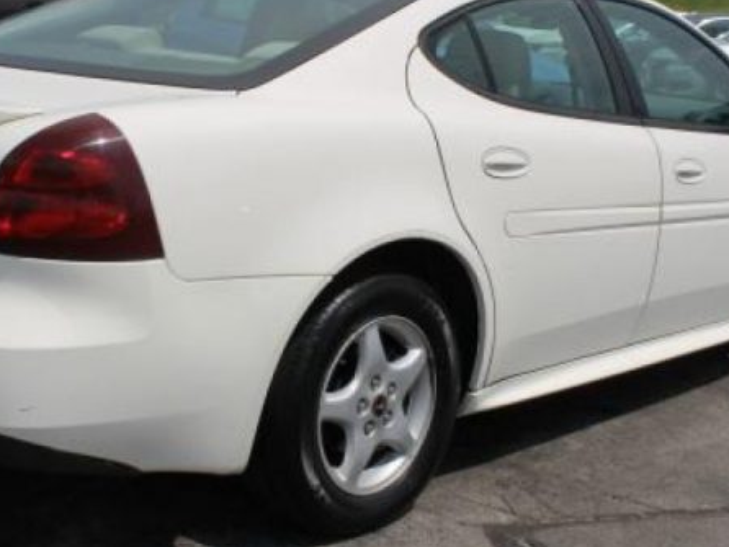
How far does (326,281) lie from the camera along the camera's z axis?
313 cm

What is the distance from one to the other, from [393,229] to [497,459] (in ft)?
3.97

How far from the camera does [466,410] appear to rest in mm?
3820

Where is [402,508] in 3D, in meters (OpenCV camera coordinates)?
(0.10, 0.64, 3.58)

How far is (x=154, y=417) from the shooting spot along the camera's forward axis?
2881 millimetres

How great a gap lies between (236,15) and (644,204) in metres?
1.43

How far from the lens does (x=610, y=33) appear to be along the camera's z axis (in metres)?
4.32

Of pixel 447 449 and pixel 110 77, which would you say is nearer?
pixel 110 77

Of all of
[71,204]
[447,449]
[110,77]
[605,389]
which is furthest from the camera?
[605,389]

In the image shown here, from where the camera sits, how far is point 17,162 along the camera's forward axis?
2.79m

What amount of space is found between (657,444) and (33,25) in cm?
246

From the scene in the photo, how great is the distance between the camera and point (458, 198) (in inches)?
138

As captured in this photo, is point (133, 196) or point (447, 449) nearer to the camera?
point (133, 196)

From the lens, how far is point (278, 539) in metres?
3.42

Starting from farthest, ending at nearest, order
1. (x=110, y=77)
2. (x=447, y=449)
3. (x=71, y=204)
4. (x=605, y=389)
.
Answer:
(x=605, y=389) > (x=447, y=449) > (x=110, y=77) > (x=71, y=204)

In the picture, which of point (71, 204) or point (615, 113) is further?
point (615, 113)

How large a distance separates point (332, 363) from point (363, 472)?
390 mm

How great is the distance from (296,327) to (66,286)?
2.00 feet

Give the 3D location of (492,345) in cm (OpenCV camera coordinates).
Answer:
(36, 20, 373)

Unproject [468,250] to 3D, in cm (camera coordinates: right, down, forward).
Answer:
(28, -6, 353)

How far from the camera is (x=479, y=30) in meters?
3.83

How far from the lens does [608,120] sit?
4142 millimetres

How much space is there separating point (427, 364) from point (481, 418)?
3.62 ft
